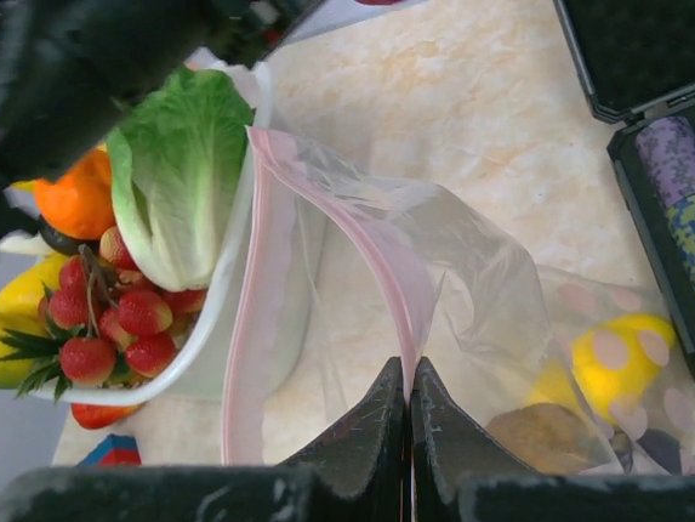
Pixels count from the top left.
Prompt: Sliding the lettuce straight sideways out of the frame, which way is the longer trip, right or left?
Response: right

Prompt: Which half of the photo could you skip when looking for the lettuce, left or right?
Response: right

